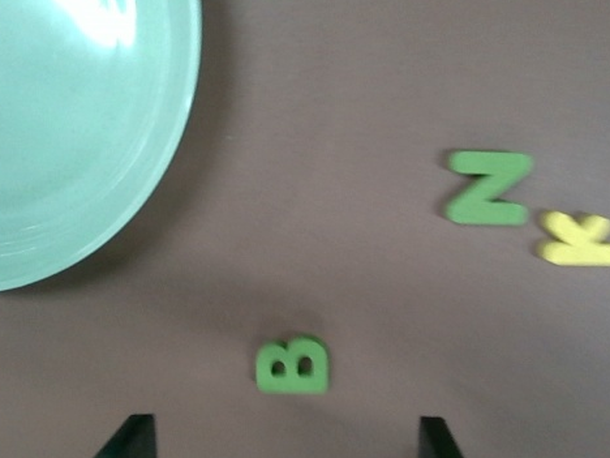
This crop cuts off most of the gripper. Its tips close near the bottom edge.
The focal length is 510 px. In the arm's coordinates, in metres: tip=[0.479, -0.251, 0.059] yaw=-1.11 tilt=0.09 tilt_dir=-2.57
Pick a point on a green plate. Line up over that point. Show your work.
Green plate: pixel (48, 54)
Going straight down, the gripper lands at: (293, 373)
Error right in the picture ~ -0.092 m
Error up in the picture ~ 0.137 m
Picture right, in the arm's axes = (cos(yaw), sin(yaw)) = (cos(-1.11), sin(-1.11)) = (0.445, -0.896)
Picture up, in the arm's axes = (-sin(yaw), cos(yaw)) = (0.896, 0.445)
Move = error right * picture right + error up * picture up = -0.092 * (0.445, -0.896) + 0.137 * (0.896, 0.445) = (0.082, 0.143) m
New position = tip + move = (0.479, -0.251) + (0.082, 0.143) = (0.561, -0.108) m
Length of the move = sqrt(0.082**2 + 0.143**2) = 0.165 m
Lined up before moving (within 0.02 m)? 0.165 >= 0.02, so no
